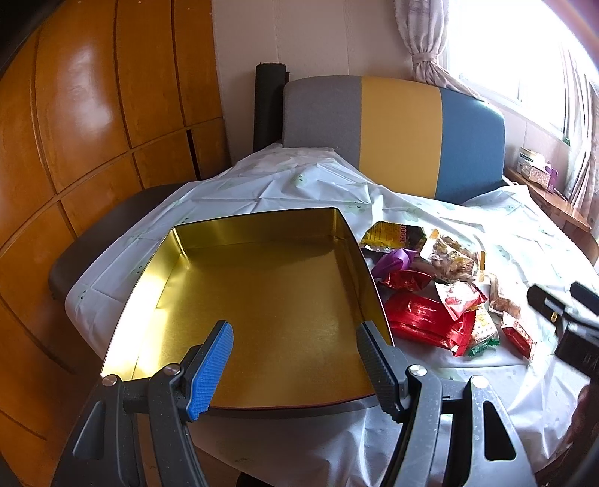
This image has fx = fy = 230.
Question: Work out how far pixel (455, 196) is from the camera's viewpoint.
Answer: I'd say 848 millimeters.

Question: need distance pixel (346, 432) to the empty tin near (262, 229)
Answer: Roughly 300 millimeters.

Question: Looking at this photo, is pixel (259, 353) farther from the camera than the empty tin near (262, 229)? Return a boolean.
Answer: False

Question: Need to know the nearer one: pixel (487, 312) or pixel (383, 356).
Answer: Pixel (383, 356) is closer.

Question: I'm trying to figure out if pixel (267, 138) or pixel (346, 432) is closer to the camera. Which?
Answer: Pixel (346, 432) is closer to the camera.

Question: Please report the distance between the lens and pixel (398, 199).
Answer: Estimated at 446 millimeters.

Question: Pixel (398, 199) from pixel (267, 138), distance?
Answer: Around 895 millimeters, point to point.

